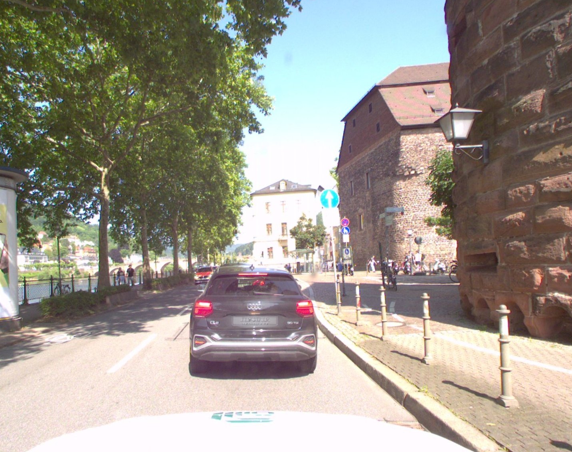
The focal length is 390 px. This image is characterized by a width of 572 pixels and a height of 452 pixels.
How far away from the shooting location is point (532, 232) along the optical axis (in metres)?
6.35

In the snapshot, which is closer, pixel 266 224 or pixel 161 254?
pixel 161 254

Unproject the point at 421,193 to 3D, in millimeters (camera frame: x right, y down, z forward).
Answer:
(12912, -2951, 40742)

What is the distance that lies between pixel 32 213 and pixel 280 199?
171ft

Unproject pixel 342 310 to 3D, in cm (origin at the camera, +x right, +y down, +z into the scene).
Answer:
(142, 222, 1034)

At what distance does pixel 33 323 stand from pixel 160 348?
6623mm

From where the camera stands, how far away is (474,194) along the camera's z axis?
25.1 ft

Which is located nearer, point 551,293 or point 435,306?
point 551,293

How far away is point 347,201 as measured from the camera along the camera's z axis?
179 feet

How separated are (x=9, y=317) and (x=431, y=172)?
770 inches

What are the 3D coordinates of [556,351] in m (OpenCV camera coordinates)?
(3.47, 1.64, 5.42)

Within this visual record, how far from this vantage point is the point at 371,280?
2406cm

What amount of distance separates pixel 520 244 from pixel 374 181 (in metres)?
41.3

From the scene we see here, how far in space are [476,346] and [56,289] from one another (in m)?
19.5

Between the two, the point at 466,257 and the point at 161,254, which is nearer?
the point at 466,257

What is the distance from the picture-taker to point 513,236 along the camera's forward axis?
665 cm

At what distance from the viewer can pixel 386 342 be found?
6424 mm

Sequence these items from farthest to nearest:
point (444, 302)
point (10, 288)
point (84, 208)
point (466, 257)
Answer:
point (84, 208)
point (444, 302)
point (10, 288)
point (466, 257)

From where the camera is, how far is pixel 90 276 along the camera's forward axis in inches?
930

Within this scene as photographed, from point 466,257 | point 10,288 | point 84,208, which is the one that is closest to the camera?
point 466,257

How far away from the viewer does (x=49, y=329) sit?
31.9 feet

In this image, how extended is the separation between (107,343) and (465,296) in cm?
736

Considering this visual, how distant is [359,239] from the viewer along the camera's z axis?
167 ft
